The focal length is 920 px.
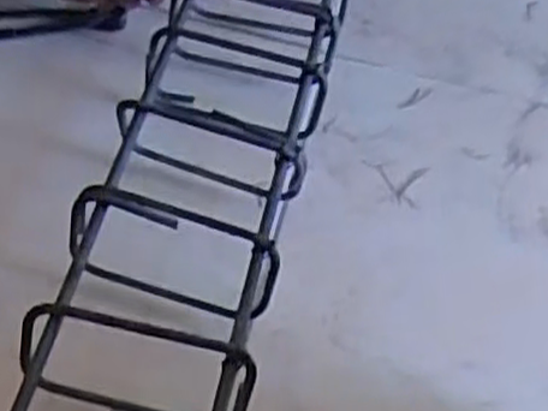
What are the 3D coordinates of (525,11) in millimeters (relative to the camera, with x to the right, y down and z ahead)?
(264, -205, 1019)

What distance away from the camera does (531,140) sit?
898mm

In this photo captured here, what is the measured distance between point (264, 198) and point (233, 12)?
0.14 m

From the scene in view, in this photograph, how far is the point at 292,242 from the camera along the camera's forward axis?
2.333ft

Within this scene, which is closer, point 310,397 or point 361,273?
point 310,397

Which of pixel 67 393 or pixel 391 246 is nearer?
pixel 67 393

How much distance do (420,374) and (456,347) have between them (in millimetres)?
39

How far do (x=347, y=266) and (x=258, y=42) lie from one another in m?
0.19

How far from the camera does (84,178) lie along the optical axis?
28.48 inches

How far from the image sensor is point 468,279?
2.451ft

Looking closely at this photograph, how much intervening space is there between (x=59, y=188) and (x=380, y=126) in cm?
30.1

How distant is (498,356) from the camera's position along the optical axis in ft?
2.27

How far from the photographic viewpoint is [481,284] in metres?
0.75

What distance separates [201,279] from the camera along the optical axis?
0.66 metres

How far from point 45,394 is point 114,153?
0.22 meters

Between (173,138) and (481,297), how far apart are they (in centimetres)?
27.0

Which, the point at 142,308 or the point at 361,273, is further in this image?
the point at 361,273

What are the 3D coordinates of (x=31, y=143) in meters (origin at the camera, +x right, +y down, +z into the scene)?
(-0.191, -0.049, 0.713)

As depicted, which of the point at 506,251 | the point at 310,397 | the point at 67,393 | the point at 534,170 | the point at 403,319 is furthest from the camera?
the point at 534,170

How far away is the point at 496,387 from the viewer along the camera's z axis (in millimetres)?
673

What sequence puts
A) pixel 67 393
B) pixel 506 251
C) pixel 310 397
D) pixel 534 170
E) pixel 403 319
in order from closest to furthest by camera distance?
pixel 67 393 < pixel 310 397 < pixel 403 319 < pixel 506 251 < pixel 534 170

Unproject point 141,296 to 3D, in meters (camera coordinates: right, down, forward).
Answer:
(-0.092, 0.063, 0.627)

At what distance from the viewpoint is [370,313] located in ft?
2.29
